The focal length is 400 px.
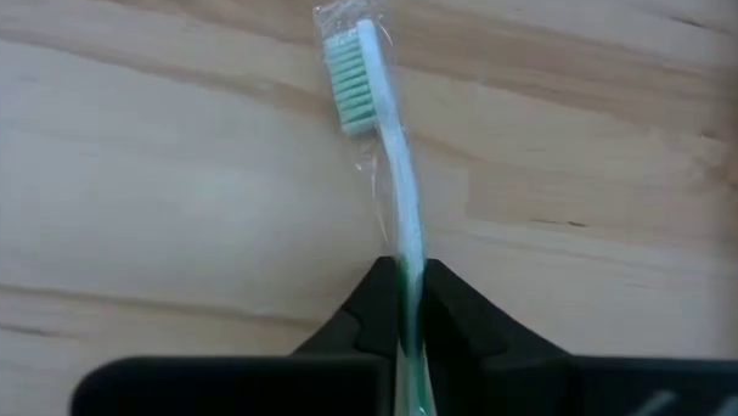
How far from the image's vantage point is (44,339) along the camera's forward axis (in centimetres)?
8.6

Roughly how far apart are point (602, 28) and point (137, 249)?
0.148 m

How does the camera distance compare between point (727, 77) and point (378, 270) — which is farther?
point (727, 77)

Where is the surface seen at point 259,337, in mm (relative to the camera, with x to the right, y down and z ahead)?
(-26, 31, 95)

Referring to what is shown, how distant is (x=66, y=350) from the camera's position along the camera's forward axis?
87 millimetres

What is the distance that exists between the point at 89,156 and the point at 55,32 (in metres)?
0.031

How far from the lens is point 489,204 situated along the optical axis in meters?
0.110

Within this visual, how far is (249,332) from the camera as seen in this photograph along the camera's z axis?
94 millimetres

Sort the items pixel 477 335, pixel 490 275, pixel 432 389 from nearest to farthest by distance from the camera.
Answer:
pixel 477 335 < pixel 432 389 < pixel 490 275

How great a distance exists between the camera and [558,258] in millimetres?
112

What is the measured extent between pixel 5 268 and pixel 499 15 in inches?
5.59

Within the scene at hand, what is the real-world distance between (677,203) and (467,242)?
0.237ft

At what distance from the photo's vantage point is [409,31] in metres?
0.111

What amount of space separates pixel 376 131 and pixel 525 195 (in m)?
0.047

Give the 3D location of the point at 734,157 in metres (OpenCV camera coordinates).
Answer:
(0.121, -0.017, 0.128)

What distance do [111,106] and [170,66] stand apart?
0.056 ft

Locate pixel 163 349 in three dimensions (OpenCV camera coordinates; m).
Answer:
(-0.047, 0.033, 0.090)

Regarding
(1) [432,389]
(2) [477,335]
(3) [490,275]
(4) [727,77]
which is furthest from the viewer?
(4) [727,77]

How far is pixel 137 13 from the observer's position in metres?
0.098

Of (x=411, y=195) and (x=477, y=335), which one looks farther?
(x=411, y=195)

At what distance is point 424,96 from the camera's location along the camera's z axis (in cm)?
11.0

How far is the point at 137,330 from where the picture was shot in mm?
90
